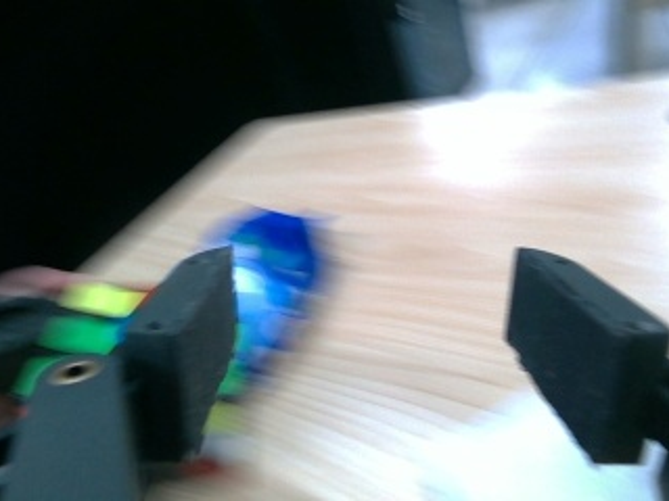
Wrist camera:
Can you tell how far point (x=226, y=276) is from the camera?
It's roughly 9.3 centimetres from the lens.
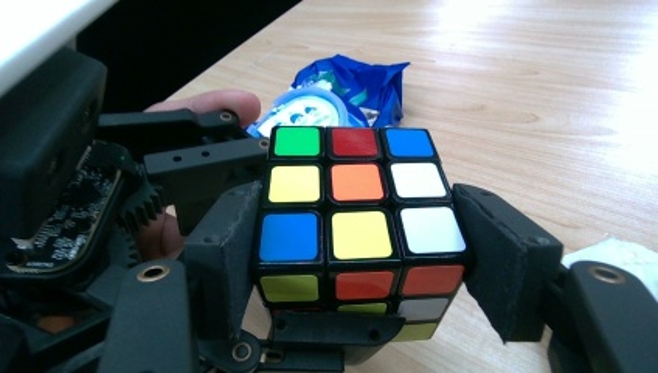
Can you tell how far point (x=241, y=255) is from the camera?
It's roughly 7.2 centimetres from the lens.
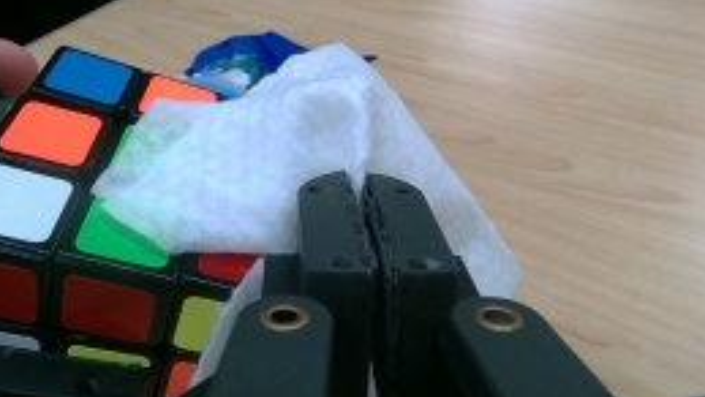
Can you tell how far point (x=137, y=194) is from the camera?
It's roughly 11.9 centimetres from the lens.
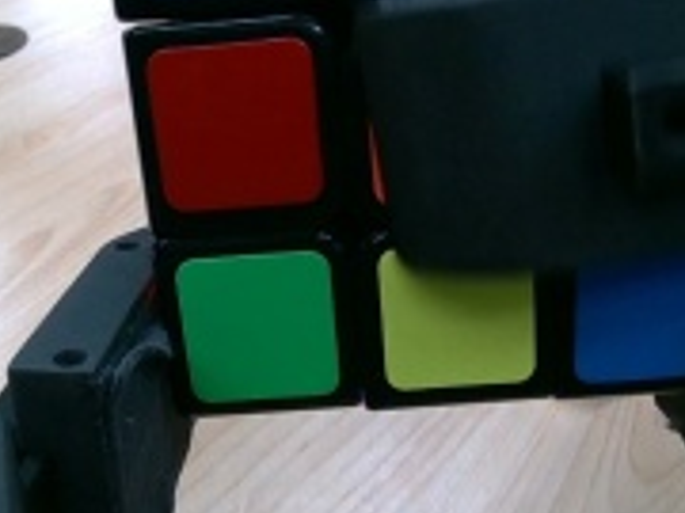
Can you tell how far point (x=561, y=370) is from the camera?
It's roughly 9.5 centimetres from the lens.
